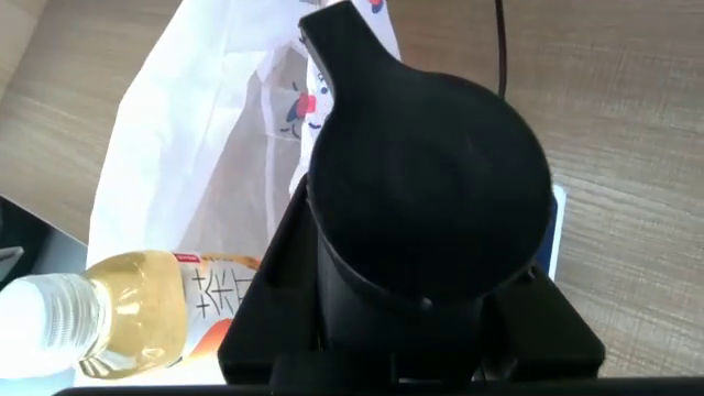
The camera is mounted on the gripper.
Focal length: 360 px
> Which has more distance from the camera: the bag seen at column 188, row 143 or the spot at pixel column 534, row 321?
The more distant is the bag seen at column 188, row 143.
